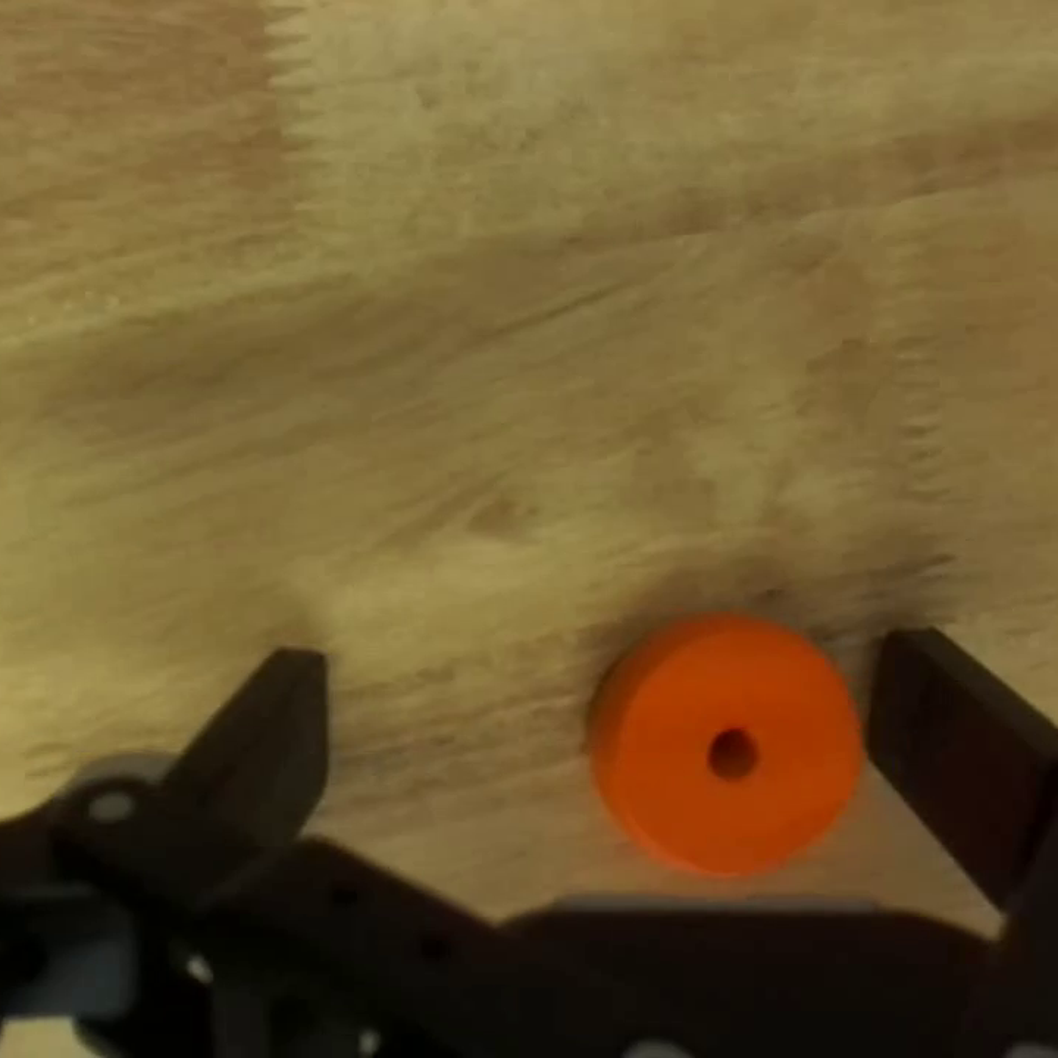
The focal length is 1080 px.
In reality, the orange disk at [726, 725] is 3.6 cm wide.
